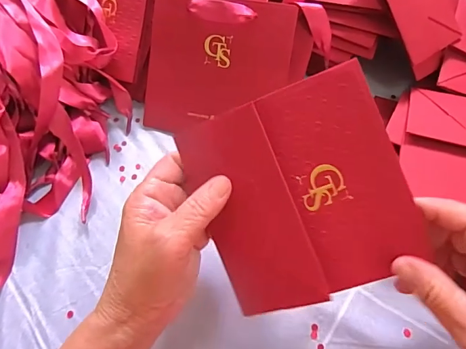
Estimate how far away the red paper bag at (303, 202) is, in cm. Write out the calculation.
Opposite edges: (261, 96), (341, 291)
Real span: about 13.9 cm
Span in pixels = sqrt((341 - 261)^2 + (291 - 96)^2) = 211 px
Focal length: about 390 px
Depth = focal length * real span / span in pixels = 390 * 13.9 / 211 = 25.7 cm
